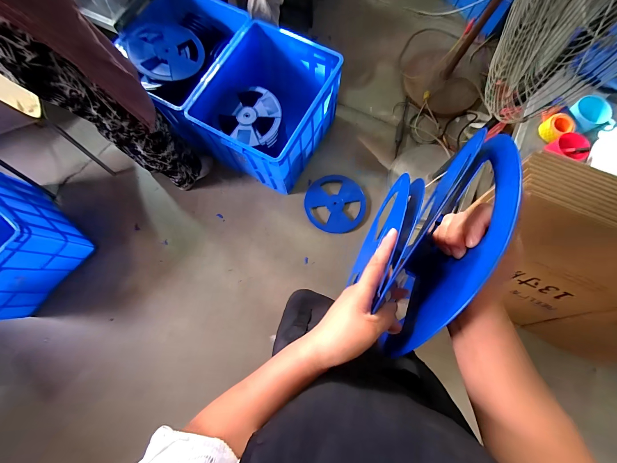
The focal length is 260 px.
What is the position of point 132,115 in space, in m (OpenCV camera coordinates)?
(-0.598, -0.394, 0.898)

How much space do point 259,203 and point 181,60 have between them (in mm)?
712

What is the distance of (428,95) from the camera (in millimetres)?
1393

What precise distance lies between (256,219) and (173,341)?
2.810 ft

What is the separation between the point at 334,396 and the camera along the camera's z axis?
0.25 m

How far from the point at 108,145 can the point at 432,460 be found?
67.46 inches

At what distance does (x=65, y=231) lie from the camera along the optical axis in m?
1.25

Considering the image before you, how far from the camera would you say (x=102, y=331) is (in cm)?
144.5

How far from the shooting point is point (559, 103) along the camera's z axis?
0.93 meters

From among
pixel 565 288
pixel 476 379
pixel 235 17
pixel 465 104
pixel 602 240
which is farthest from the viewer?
pixel 465 104

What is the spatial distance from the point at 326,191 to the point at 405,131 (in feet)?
1.78

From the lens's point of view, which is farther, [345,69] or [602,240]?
[345,69]

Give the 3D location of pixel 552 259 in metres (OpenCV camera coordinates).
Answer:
(0.789, 0.091, 0.853)

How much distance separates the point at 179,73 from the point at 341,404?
4.456 ft

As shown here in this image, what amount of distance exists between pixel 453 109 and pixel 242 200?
1213 mm

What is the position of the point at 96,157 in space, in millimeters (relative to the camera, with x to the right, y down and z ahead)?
(-1057, -367, 1316)

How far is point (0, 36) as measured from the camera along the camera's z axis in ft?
1.83

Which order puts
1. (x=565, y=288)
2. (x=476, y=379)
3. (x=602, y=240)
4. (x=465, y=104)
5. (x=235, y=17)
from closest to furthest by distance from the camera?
1. (x=476, y=379)
2. (x=602, y=240)
3. (x=565, y=288)
4. (x=235, y=17)
5. (x=465, y=104)

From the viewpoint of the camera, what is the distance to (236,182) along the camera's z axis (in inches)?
55.79

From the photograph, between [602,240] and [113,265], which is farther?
[113,265]

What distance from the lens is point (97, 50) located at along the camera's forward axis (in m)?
0.74

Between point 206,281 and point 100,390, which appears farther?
point 100,390

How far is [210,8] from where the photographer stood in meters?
1.19
